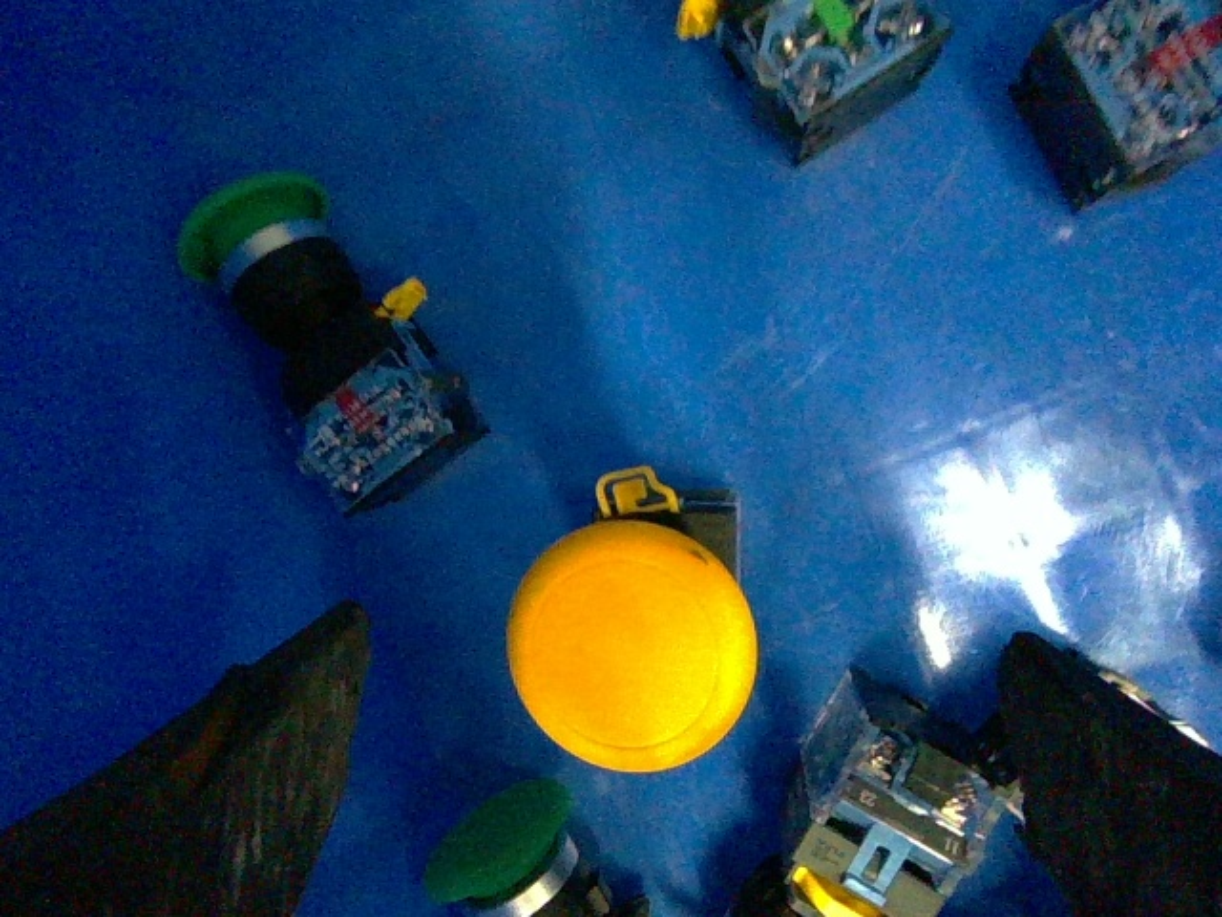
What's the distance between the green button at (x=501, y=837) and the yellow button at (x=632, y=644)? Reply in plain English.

Estimated: 9.2 cm.

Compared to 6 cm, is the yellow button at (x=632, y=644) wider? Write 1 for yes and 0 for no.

0

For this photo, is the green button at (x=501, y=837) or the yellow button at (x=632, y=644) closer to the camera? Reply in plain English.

That would be the yellow button.

